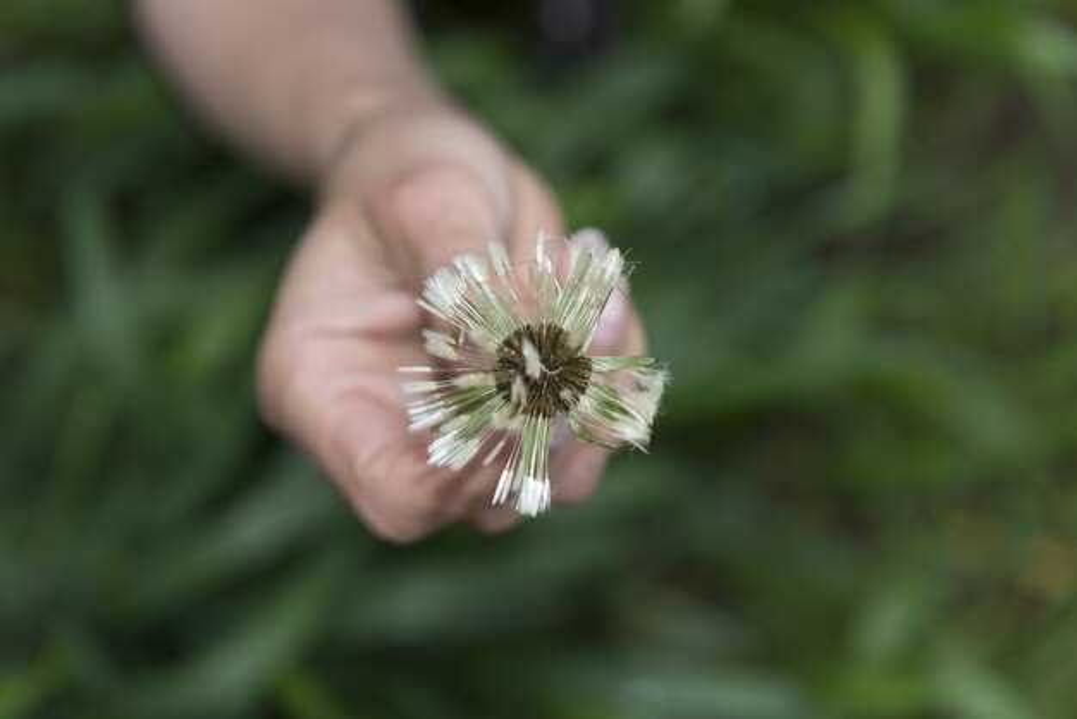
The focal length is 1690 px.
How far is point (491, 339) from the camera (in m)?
0.215
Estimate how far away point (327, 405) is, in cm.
24.5
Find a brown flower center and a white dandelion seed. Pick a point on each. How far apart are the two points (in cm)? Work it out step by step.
Brown flower center: pixel (544, 377), depth ≈ 21.5 cm
White dandelion seed: pixel (525, 365), depth ≈ 21.2 cm
Gap in the image plane ≈ 0.3 cm
Depth gap = 21.5 - 21.2 = 0.3 cm
Distance = √(gap in the image plane² + depth gap²) = √(0.3² + 0.3²) = 0.4 cm
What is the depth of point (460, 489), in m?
0.236
